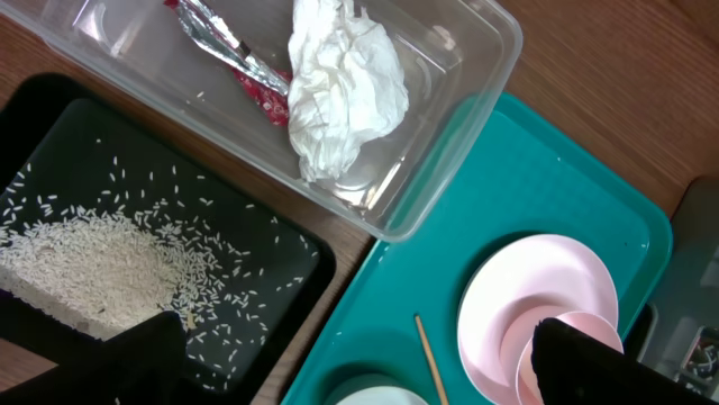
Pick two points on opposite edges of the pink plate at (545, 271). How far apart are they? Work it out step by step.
Physical span ~ 18.4 cm
Opposite edges: (461, 362), (598, 257)
Apparent span = sqrt((598 - 461)**2 + (362 - 257)**2) = 173 px
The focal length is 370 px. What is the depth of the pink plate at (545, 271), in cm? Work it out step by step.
Distance = focal length * physical span / apparent span = 370 * 18.4 / 173 = 39.4 cm
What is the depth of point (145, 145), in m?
0.310
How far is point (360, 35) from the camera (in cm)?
29.2
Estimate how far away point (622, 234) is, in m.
0.411
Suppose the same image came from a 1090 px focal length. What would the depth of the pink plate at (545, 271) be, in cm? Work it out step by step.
Distance = focal length * physical span / apparent span = 1090 * 18.4 / 173 = 115.9 cm
